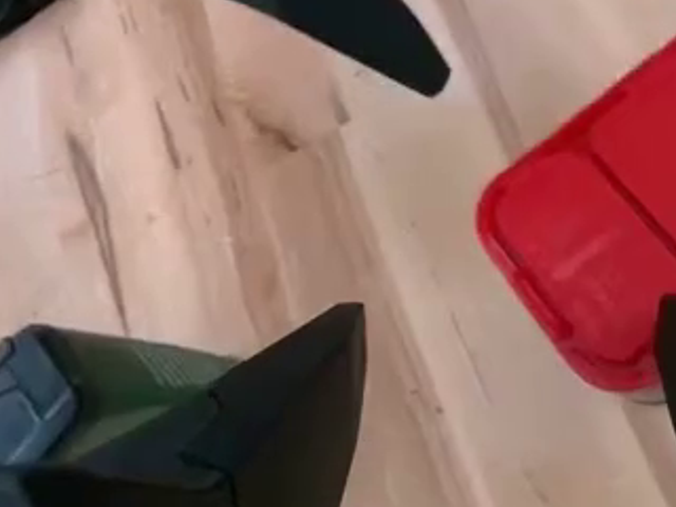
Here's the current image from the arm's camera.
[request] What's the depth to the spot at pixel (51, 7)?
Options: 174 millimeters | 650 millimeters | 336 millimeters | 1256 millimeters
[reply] 336 millimeters
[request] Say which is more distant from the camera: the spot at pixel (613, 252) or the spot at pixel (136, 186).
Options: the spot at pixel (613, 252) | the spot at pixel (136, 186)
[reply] the spot at pixel (136, 186)
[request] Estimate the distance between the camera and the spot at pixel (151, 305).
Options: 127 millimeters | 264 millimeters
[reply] 264 millimeters
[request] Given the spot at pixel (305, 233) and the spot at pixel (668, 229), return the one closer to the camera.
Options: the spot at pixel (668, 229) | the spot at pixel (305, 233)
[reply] the spot at pixel (668, 229)
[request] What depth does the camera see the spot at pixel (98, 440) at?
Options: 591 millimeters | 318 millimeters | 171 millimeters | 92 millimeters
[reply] 171 millimeters
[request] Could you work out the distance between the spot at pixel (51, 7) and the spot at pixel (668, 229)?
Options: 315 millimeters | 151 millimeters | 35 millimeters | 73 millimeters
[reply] 315 millimeters
